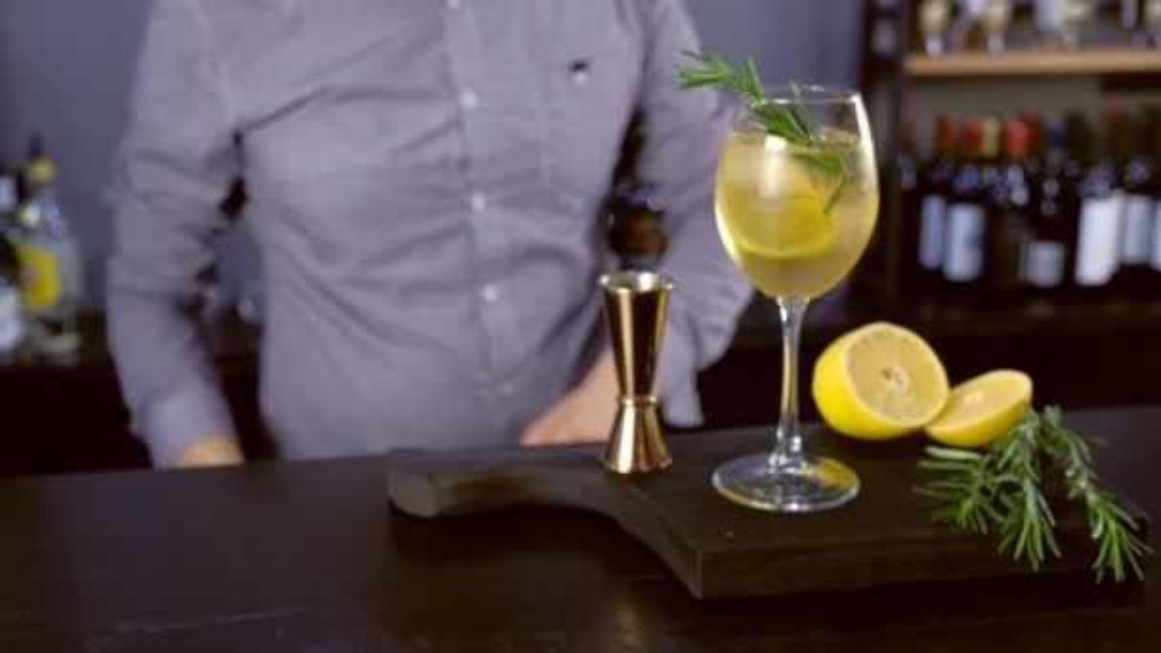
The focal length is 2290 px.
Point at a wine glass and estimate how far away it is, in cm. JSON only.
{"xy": [795, 258], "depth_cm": 138.8}
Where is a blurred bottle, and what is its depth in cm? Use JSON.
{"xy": [48, 260], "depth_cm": 275.5}
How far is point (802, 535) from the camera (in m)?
1.363
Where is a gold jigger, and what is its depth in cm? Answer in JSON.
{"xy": [636, 369], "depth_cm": 146.1}
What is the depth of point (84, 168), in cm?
287.3
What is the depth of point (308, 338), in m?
2.002
